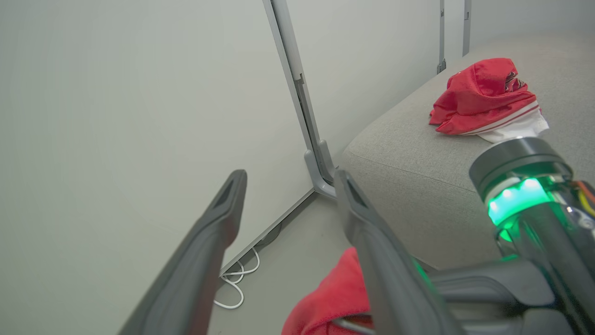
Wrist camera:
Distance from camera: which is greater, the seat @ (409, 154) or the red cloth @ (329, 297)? seat
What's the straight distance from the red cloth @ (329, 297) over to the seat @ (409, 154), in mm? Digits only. 452
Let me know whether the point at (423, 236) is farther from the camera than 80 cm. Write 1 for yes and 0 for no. 0
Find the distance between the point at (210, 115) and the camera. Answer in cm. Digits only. 59.2
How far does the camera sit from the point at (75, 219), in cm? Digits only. 45.7
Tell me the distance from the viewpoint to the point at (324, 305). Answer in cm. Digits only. 9.3
